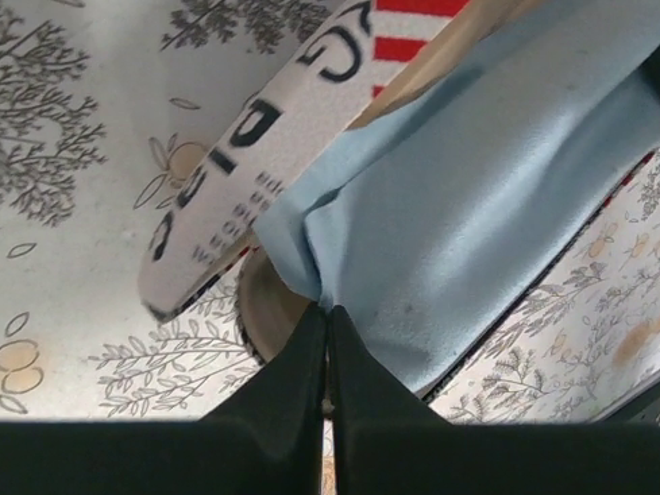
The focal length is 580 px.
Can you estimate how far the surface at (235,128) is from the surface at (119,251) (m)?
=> Close to 0.060 m.
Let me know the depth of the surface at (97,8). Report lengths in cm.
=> It's 10.9 cm away.
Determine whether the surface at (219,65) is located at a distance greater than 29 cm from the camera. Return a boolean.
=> False
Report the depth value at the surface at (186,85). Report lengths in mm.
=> 127 mm or so.
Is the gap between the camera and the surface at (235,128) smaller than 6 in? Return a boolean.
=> True
